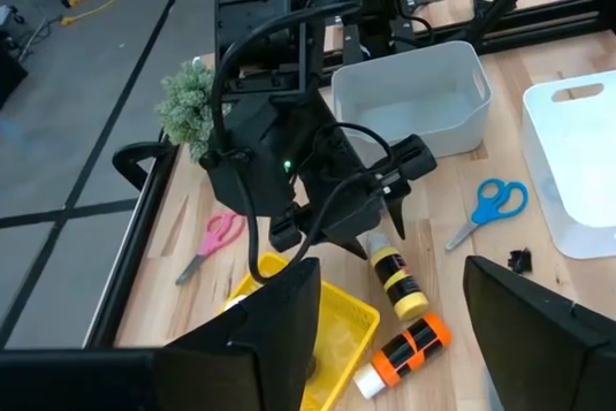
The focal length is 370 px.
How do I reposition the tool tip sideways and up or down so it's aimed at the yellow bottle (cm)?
right by 3.3 centimeters, down by 15.0 centimeters
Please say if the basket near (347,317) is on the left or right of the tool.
left
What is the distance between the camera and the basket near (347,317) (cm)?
about 40.2 centimeters
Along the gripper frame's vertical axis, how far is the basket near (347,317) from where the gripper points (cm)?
down by 18.9 centimeters
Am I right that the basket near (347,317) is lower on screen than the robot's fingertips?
yes
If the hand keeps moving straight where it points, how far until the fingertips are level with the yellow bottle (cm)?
about 21.5 centimeters
